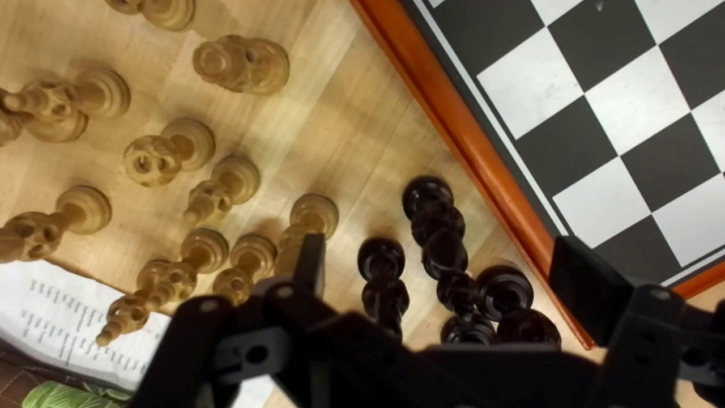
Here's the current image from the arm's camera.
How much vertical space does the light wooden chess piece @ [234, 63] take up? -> Approx. 7.5 centimeters
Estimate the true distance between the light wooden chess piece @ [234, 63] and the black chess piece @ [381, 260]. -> Approx. 13.8 centimeters
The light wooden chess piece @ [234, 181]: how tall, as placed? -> Approx. 6.3 centimeters
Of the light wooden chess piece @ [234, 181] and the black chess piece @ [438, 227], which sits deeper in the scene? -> The light wooden chess piece
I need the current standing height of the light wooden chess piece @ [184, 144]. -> Approx. 5.6 centimeters
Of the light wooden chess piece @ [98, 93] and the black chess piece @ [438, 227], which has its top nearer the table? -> The light wooden chess piece
